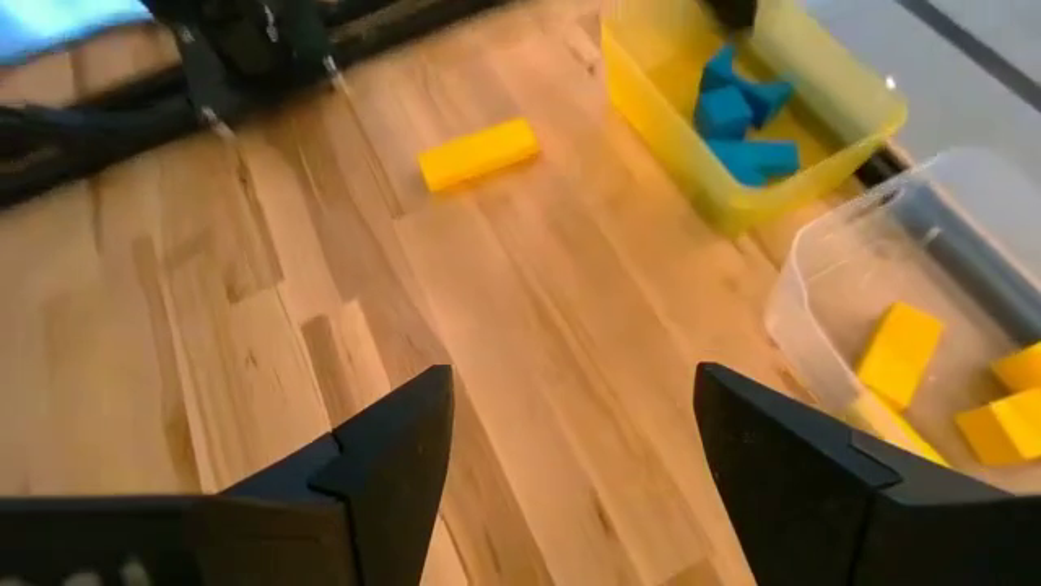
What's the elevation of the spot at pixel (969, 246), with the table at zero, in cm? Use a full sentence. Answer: The spot at pixel (969, 246) is 2.2 centimetres above the table.
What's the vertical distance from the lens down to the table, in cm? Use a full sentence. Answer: The lens's height over the table is 33.6 centimetres.
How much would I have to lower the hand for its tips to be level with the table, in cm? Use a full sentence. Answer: The tool tip's height over the table is 22.9 centimetres.
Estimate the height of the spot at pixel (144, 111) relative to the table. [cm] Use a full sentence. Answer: The spot at pixel (144, 111) is 2.1 centimetres above the table.
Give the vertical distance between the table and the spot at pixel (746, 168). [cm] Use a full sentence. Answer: The spot at pixel (746, 168) is 2.1 centimetres above the table.
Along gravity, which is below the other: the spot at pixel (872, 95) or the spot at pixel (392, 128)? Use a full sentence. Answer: Of the spot at pixel (872, 95) and the spot at pixel (392, 128), the spot at pixel (392, 128) is lower.
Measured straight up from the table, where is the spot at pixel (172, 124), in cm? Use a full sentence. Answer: Relative to the table, the height of the spot at pixel (172, 124) is 1.6 centimetres.
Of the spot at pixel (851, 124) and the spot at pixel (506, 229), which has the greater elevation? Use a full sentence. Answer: The one that's higher is the spot at pixel (851, 124).
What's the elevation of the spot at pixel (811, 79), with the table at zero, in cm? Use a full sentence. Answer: The spot at pixel (811, 79) is 3.6 centimetres above the table.
